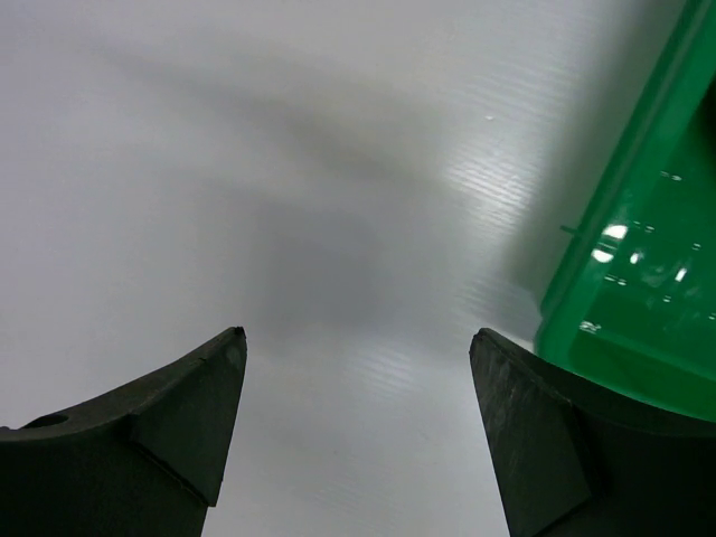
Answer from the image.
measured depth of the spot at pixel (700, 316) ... 0.227m
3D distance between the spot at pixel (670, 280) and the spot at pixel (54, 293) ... 0.348m
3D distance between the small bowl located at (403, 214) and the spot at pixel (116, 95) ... not in this picture
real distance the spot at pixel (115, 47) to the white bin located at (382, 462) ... not in frame
